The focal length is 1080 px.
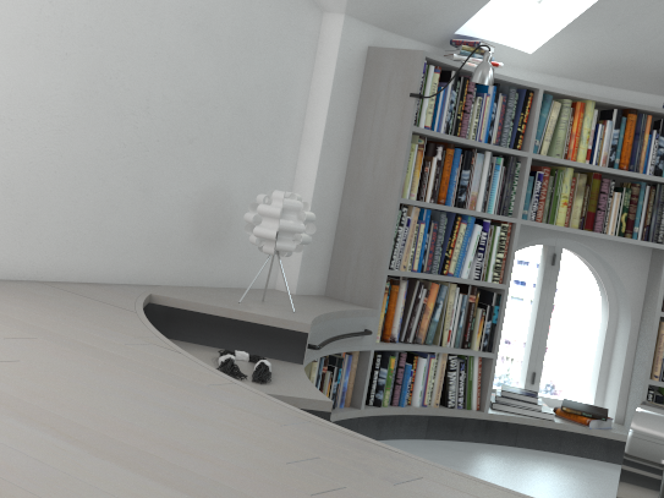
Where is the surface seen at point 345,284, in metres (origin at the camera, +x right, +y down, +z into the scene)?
(0.07, 0.18, 5.81)

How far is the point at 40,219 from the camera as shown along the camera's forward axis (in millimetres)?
4287

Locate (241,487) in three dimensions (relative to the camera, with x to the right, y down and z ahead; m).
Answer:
(-0.17, 0.45, 2.11)

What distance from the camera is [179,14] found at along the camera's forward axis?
186 inches

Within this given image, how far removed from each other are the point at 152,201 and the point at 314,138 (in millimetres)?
1148

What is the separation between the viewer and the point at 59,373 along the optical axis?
2.75m

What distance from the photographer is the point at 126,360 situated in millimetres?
3095

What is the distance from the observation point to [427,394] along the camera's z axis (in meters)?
6.14

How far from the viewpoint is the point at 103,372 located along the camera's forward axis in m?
2.87

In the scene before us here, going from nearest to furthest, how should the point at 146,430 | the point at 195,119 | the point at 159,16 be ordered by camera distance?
1. the point at 146,430
2. the point at 159,16
3. the point at 195,119

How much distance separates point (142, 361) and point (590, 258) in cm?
437

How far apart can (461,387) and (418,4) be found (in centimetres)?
215

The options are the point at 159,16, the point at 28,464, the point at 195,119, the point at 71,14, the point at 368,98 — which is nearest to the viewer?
the point at 28,464

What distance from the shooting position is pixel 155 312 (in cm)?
462

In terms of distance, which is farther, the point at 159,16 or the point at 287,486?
the point at 159,16

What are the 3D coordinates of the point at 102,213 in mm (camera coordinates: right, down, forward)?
(-979, -148, 4566)

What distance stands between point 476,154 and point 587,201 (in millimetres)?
800

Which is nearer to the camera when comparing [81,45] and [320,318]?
[81,45]

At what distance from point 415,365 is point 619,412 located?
153 centimetres

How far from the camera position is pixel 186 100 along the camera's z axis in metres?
4.87

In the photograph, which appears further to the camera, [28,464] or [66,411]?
[66,411]

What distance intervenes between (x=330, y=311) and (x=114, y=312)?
5.00ft

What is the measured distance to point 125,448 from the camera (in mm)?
2208
